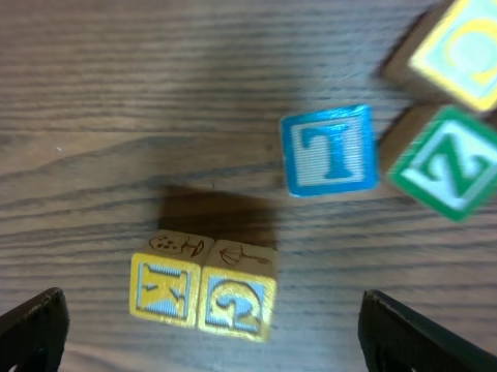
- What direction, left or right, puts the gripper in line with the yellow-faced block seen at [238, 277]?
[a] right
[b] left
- [a]
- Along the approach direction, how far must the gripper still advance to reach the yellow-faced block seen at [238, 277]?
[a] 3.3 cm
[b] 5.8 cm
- [a]
